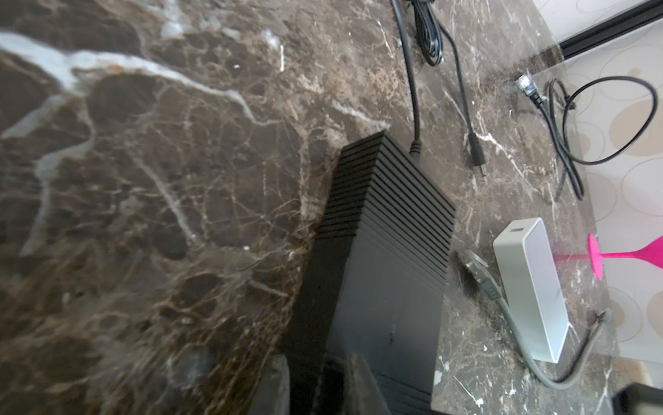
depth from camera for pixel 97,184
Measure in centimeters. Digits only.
8.1
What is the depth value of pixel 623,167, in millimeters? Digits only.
626
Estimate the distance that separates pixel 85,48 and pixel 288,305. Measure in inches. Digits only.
4.1
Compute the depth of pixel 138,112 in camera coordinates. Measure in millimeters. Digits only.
91
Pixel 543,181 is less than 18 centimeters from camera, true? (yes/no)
no
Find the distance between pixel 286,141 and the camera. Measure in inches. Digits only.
5.1
